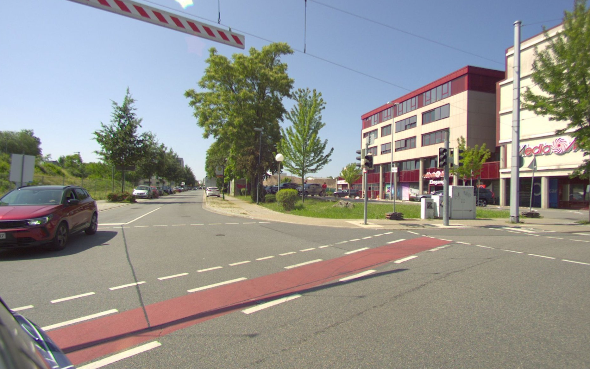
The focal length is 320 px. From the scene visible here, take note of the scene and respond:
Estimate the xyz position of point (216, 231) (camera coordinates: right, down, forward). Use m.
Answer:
(-2.76, 1.63, 11.17)

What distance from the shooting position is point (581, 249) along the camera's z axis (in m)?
8.42

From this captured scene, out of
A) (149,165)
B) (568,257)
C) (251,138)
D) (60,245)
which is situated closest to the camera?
(568,257)

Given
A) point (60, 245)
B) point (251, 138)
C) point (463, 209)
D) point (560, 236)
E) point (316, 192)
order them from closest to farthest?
point (60, 245), point (560, 236), point (463, 209), point (251, 138), point (316, 192)

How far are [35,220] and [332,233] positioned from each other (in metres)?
8.30

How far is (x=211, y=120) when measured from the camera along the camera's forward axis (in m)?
31.6

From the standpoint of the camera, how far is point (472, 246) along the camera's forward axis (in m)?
8.83

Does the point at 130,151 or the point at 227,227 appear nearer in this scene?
the point at 227,227

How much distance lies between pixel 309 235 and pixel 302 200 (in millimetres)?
12805

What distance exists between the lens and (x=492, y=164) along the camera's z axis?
40.9 m

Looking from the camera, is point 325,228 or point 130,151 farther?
point 130,151

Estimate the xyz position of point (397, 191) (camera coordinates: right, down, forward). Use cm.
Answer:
(1932, 135, 5998)

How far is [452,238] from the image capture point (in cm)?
1034

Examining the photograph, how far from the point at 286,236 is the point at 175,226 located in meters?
5.11

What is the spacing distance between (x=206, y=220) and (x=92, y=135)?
21.3 m

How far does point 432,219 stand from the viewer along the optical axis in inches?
601

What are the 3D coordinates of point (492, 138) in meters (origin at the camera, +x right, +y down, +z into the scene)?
(27.82, -6.22, 44.66)

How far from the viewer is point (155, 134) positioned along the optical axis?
4405 cm

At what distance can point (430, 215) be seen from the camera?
15394 mm

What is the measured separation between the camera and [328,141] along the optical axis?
22.5 meters

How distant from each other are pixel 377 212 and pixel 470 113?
1385 inches

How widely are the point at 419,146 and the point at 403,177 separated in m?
7.87

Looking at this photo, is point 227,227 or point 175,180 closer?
point 227,227
